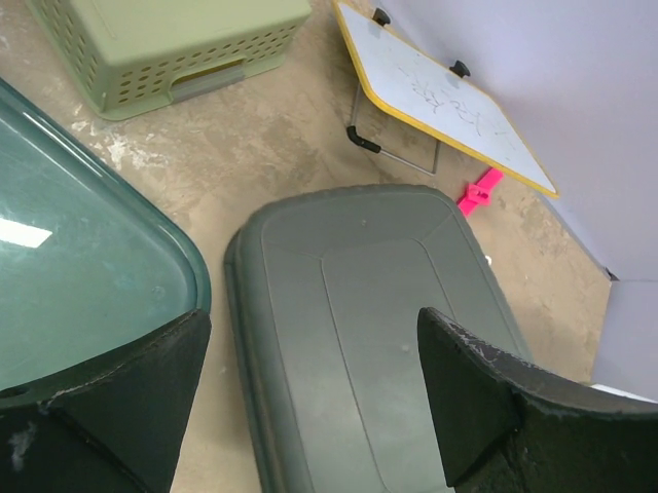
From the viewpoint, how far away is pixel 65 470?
68mm

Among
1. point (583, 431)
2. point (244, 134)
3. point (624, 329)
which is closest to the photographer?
point (583, 431)

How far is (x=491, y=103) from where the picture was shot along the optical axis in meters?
0.58

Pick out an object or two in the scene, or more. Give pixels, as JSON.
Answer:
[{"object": "grey tub", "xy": [380, 308]}]

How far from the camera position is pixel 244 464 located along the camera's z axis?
39.7cm

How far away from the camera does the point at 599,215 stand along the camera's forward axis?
72.4 cm

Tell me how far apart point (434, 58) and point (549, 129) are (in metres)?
0.21

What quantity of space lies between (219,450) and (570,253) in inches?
27.60

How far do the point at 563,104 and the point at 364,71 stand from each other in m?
0.37

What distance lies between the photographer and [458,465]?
0.333 ft

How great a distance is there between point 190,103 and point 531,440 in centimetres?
40.2

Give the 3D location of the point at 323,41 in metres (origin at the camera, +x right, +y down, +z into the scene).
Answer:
(-0.013, -0.247, 0.470)

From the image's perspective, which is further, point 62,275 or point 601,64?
point 601,64

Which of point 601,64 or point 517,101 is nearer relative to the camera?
point 601,64

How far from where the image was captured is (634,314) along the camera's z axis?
32.67 inches

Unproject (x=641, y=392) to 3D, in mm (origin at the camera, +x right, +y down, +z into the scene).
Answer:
(583, 271, 750)

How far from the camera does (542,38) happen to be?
496 mm

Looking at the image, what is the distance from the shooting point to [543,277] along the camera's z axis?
2.305ft
